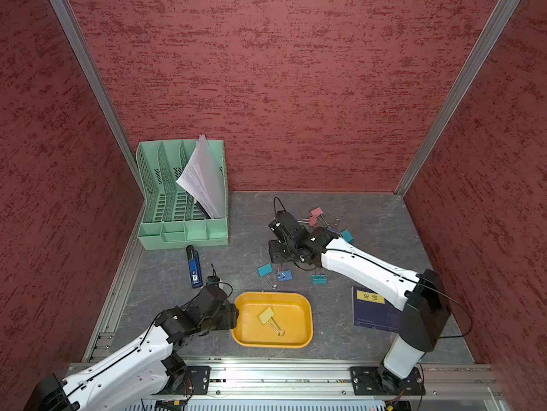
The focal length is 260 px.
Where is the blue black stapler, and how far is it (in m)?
(194, 261), 0.950 m
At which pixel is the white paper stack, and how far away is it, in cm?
(201, 179), 95.1 cm
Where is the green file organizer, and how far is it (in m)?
(171, 218), 1.120 m
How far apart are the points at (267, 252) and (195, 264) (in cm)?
27.4
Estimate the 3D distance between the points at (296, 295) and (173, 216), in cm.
61.7
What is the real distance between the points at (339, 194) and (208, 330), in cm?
84.3
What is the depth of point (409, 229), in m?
1.112
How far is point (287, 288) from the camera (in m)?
0.940
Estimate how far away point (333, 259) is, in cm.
54.8
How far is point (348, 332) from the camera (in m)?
0.848
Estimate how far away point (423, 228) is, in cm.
110.6
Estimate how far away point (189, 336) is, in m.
0.577
